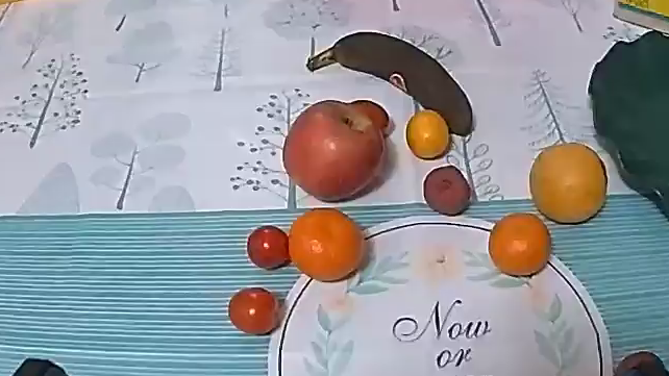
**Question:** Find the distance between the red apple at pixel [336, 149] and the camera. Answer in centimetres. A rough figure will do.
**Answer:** 41 centimetres

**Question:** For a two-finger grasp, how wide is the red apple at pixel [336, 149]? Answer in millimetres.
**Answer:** 65 millimetres

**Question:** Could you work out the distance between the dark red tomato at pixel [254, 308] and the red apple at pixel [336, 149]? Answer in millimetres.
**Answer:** 113 millimetres

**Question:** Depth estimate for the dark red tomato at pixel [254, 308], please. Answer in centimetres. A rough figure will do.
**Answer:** 37 centimetres

